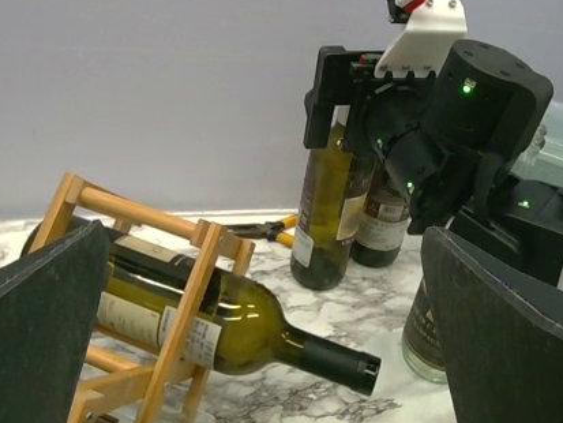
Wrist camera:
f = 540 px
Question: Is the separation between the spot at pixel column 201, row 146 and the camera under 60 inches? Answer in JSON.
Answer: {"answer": true}

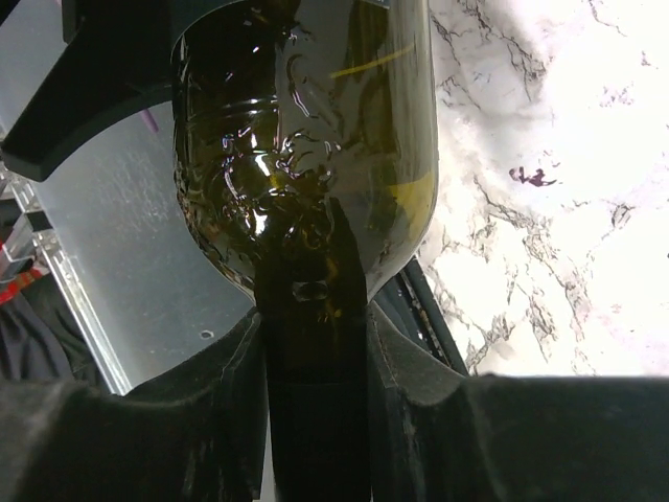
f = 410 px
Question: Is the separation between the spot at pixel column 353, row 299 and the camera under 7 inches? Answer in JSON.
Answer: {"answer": true}

